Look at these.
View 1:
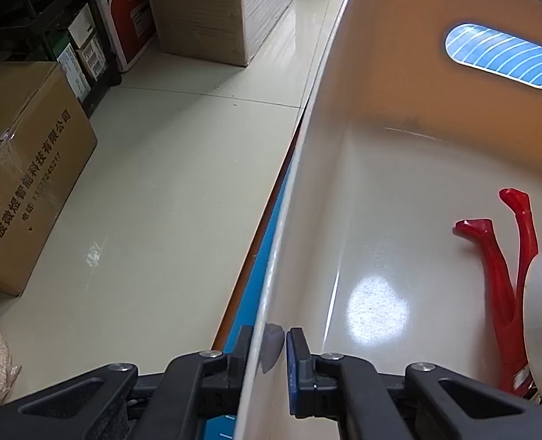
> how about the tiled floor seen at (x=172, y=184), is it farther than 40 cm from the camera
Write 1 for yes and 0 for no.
1
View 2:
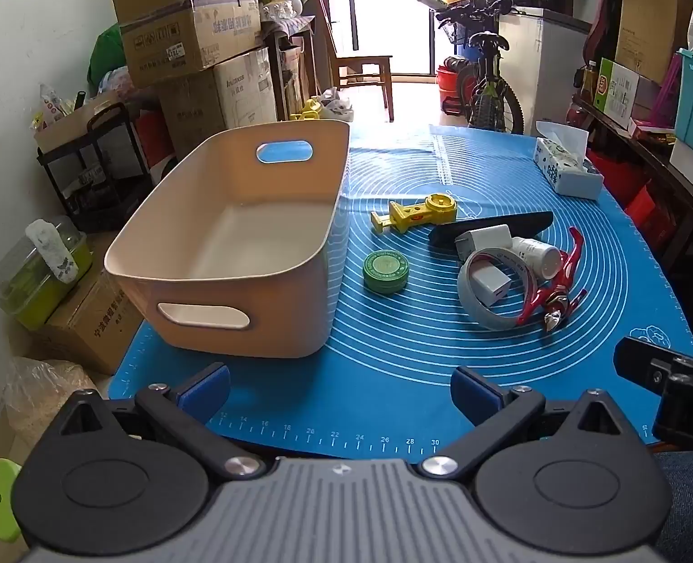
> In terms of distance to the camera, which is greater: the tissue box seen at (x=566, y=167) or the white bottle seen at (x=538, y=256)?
The tissue box is more distant.
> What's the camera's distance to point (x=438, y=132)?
The camera is 64.7 cm from point (x=438, y=132).
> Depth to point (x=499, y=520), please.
Depth: 3.9 cm.
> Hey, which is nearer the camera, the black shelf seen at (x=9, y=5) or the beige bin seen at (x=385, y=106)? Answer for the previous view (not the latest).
The beige bin, I think.
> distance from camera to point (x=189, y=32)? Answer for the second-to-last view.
Estimated at 89.9 cm.
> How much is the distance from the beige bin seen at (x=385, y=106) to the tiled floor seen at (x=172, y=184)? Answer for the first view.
Roughly 59.1 cm.
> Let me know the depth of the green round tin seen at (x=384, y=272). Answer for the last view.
About 33.9 cm.
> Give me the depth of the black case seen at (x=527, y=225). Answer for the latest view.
Roughly 35.6 cm from the viewpoint.
